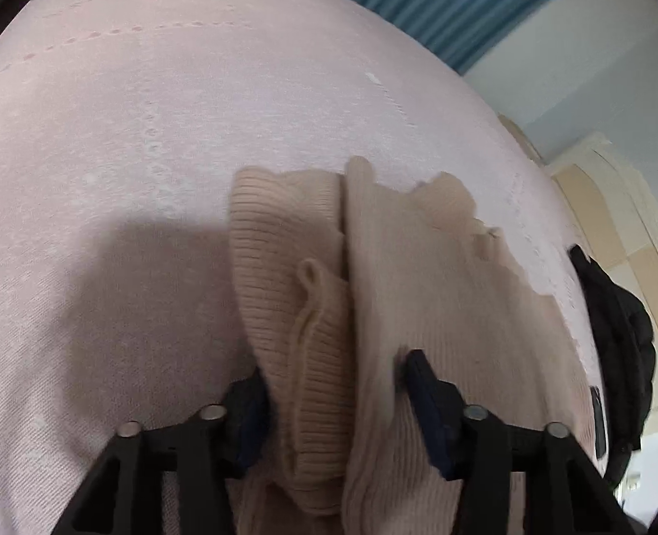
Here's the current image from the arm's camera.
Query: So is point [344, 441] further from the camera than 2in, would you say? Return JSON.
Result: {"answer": true}
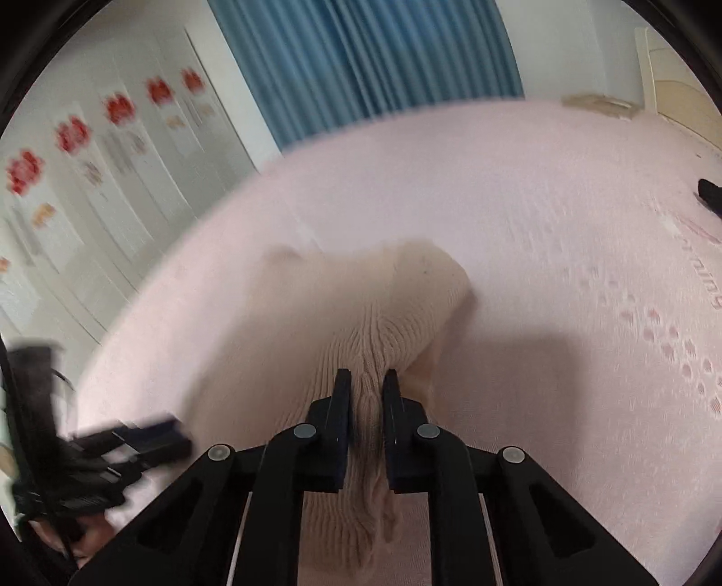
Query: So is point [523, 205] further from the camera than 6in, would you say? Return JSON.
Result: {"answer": true}
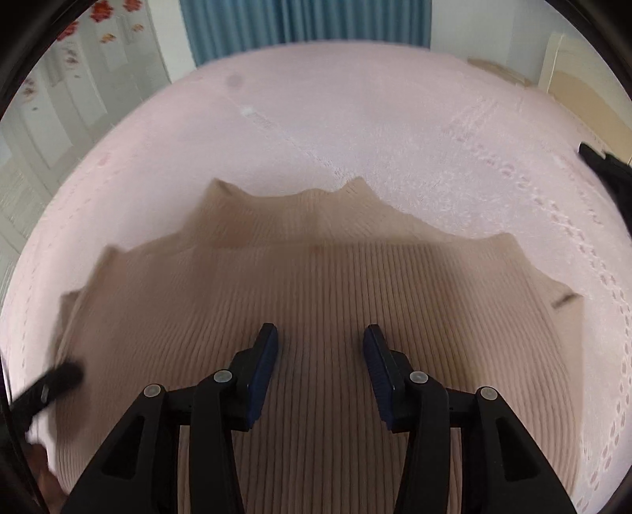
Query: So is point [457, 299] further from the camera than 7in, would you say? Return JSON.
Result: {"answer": false}
